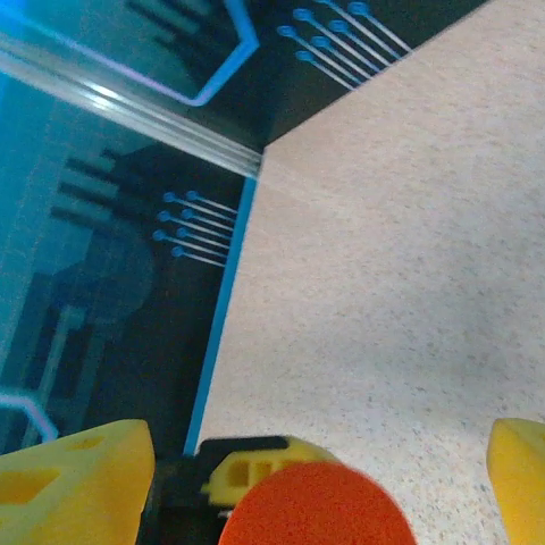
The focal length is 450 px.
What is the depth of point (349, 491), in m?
0.11
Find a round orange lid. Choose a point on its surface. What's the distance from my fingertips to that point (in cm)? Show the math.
Where the fingertips would meet: at (319, 442), depth ≈ 9.3 cm
Round orange lid: at (319, 502), depth ≈ 11.1 cm
Forward = object depth - fingertip depth = 11.1 - 9.3 = 1.8 cm
Right of the fingertips ≈ 0.0 cm
Down from the fingertips ≈ 2.2 cm
Distance = √(forward² + right² + down²) = √(1.8² + 0.0² + 2.2²) = 2.8 cm
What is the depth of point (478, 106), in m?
0.41
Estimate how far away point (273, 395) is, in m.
0.57
